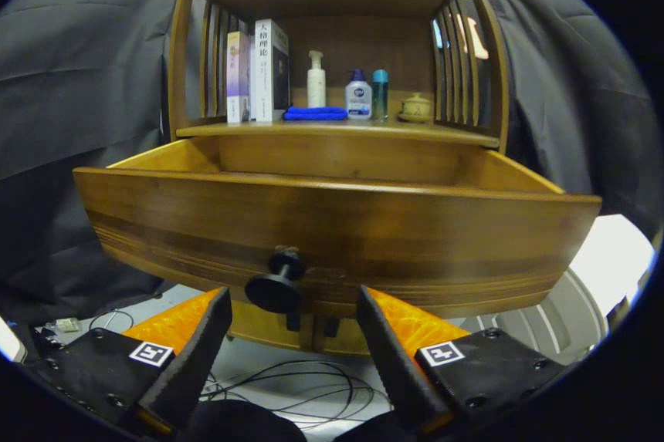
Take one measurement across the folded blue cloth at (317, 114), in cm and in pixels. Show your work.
Real size: about 13.8 cm
Edges: (284, 114), (347, 114)
Size in the image = 347 - 284 = 63 px
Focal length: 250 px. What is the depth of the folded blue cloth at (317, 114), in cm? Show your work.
Distance from the camera = focal length * real size / size in the image = 250 * 13.8 / 63 = 54.8 cm
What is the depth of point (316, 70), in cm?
54.3
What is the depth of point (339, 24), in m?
0.562
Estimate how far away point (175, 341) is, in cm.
8.1
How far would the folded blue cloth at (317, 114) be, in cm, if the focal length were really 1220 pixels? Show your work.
Distance from the camera = focal length * real size / size in the image = 1220 * 13.8 / 63 = 267.2 cm
